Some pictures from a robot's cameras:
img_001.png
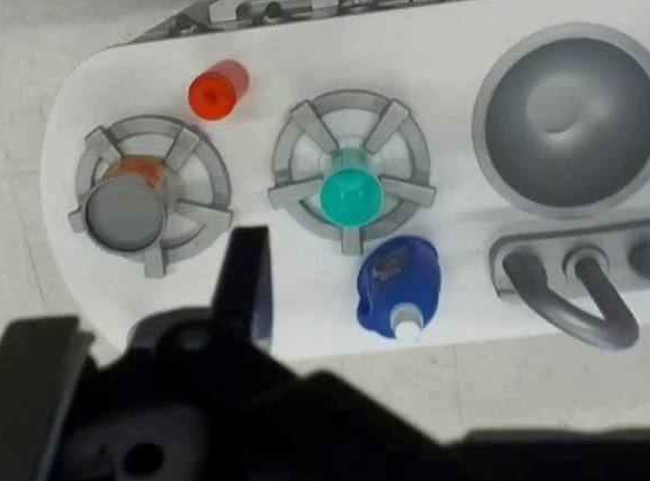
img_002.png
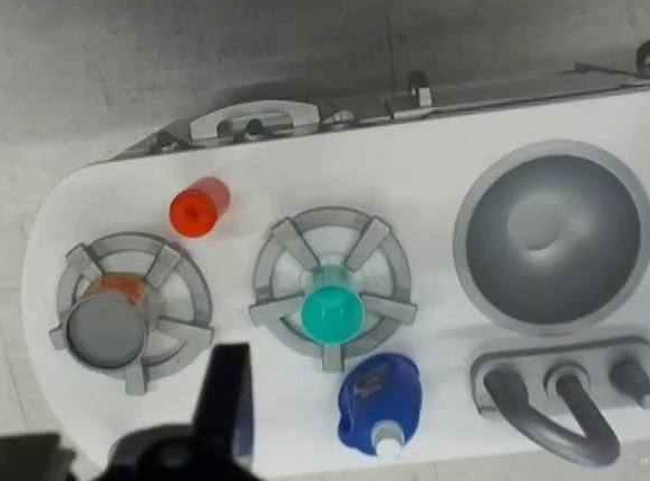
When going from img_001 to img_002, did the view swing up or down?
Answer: Up.
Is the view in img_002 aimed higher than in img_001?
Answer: Yes.
